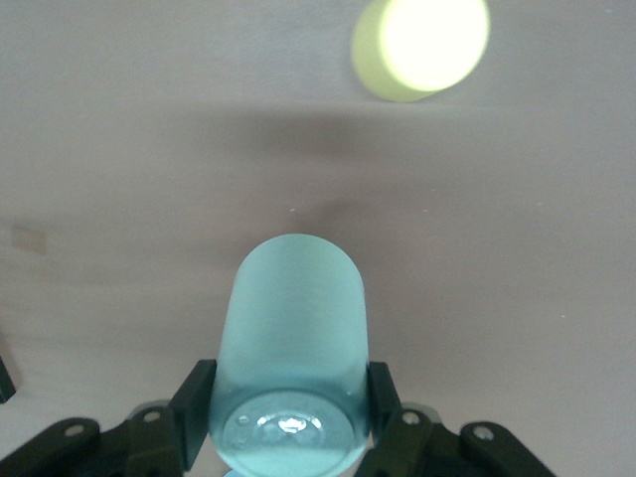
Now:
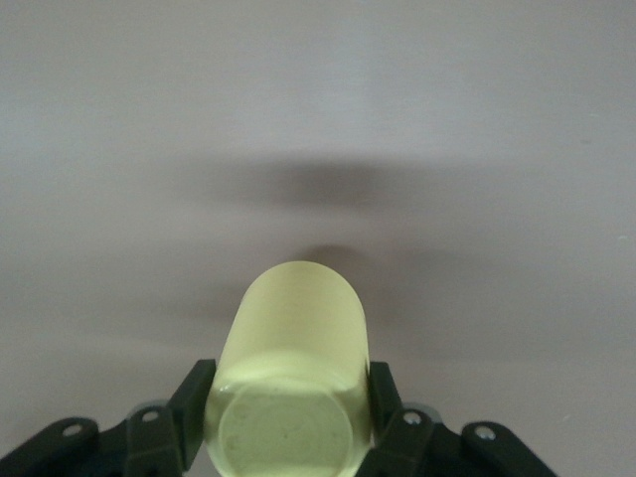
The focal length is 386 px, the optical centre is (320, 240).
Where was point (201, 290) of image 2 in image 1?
[194, 83]
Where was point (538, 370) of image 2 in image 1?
[515, 157]
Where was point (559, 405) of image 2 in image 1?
[532, 193]
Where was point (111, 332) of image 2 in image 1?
[108, 133]
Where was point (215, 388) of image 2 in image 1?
moved
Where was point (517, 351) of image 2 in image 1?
[497, 138]
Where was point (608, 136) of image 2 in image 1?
out of view
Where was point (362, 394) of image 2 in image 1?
moved
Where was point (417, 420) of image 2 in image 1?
on the gripper
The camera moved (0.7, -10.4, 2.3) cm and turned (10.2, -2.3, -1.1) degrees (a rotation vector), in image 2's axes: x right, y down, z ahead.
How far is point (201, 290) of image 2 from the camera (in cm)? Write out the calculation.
Same point in image 1: (194, 83)
Lens distortion: small
Without the rotation = (194, 83) rotated by (-10.2, 2.3, 1.1) degrees = (219, 158)
Shift in y = 158 - 290 = -132 px
Pixels from centre = 158 - 240 = -82 px
Depth = (focal length * move down - pixels from centre * move ahead) / shift = (386 * (-10.4) - (-82) * 2.3) / (-132) = (-4014.4 - (-188.6)) / (-132) = -3825.8 / (-132) = 29.0 cm
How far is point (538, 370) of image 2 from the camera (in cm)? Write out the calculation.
Same point in image 1: (515, 157)
Lens distortion: small
Without the rotation = (515, 157) rotated by (-10.2, 2.3, 1.1) degrees = (531, 230)
Shift in y = 230 - 370 = -140 px
Pixels from centre = 230 - 240 = -10 px
Depth = (focal length * move down - pixels from centre * move ahead) / shift = (386 * (-10.4) - (-10) * 2.3) / (-140) = (-4014.4 - (-23)) / (-140) = -3991.4 / (-140) = 28.5 cm
